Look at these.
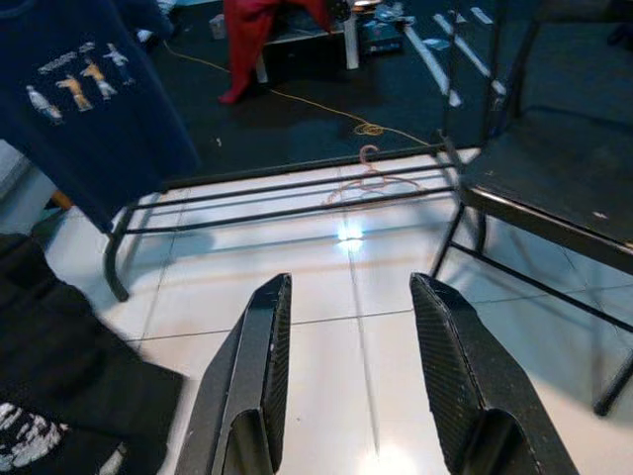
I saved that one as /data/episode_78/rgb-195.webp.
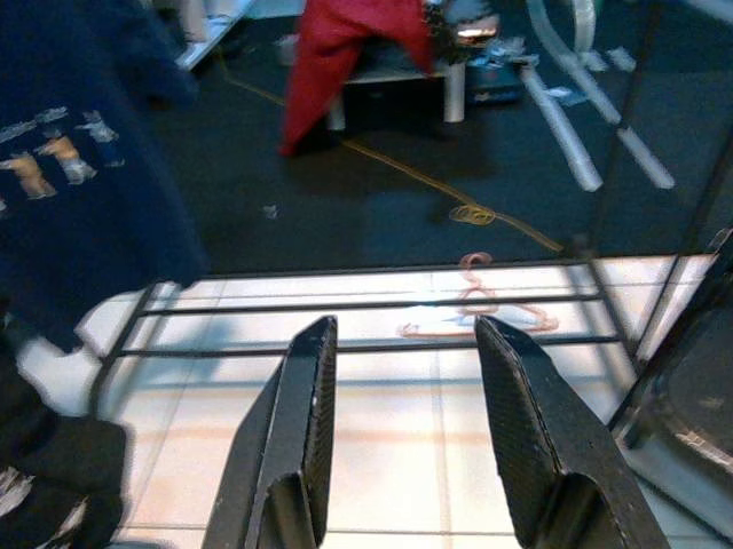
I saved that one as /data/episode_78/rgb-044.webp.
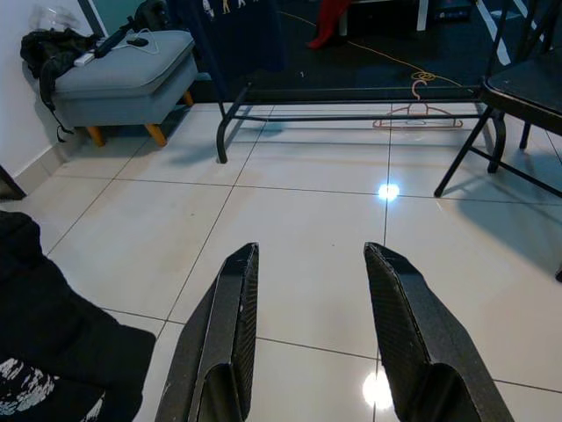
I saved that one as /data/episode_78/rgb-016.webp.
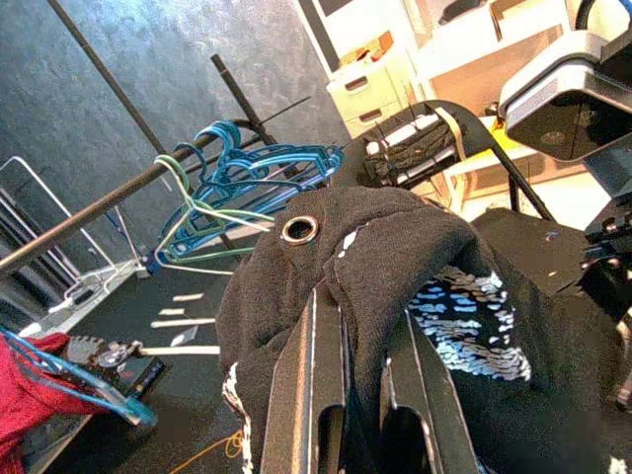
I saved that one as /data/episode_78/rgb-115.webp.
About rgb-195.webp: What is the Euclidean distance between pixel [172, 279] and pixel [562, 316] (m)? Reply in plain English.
Straight line: 0.976 meters.
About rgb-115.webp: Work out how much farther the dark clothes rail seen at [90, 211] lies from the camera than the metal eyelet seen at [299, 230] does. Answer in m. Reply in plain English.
Something like 0.375 meters.
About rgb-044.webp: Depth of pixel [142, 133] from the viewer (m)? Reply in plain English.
I'd say 0.610 meters.
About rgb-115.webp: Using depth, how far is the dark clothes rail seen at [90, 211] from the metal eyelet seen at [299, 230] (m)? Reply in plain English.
The distance is about 0.467 meters.
